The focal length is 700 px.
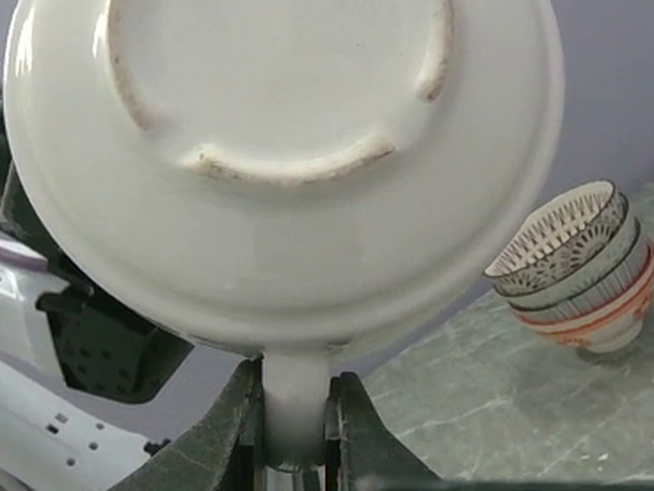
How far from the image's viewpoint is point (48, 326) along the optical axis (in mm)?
371

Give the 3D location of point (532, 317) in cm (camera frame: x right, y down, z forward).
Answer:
(15.3, 5.4, 51.8)

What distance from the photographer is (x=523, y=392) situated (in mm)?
559

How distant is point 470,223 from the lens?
0.120m

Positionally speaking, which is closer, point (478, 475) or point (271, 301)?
point (271, 301)

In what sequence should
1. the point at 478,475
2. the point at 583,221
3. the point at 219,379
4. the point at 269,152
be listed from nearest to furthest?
1. the point at 269,152
2. the point at 478,475
3. the point at 583,221
4. the point at 219,379

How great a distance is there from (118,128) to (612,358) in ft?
1.612

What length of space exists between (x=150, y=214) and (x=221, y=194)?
13 mm

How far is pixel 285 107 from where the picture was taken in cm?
11.6

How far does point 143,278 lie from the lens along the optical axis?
0.119 m

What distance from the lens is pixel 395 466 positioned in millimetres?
88

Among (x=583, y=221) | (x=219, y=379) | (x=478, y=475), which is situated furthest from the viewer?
(x=219, y=379)

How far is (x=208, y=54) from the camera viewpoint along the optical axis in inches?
4.65

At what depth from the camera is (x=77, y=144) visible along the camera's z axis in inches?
4.74

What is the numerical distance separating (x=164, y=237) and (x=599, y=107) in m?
0.719

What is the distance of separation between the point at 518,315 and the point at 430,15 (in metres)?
0.445

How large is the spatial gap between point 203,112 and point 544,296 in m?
0.422

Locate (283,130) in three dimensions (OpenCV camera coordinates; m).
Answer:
(-0.007, -0.018, 0.115)

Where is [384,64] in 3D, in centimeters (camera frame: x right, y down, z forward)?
(1.0, -3.0, 11.7)

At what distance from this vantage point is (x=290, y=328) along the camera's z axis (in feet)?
0.389

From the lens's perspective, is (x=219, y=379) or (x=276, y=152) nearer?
(x=276, y=152)

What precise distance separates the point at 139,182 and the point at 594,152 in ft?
2.363

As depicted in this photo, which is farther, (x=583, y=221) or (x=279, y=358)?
(x=583, y=221)
